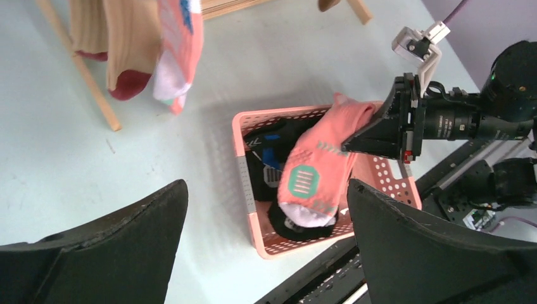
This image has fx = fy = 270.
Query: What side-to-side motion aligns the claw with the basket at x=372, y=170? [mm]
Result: 205 millimetres right to line up with the basket at x=372, y=170.
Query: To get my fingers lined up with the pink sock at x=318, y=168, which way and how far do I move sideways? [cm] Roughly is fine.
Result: Just about 7 centimetres right.
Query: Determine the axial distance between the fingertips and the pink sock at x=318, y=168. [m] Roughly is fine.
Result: Close to 0.16 metres.
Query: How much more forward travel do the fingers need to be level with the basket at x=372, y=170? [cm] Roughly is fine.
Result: 23 centimetres more.
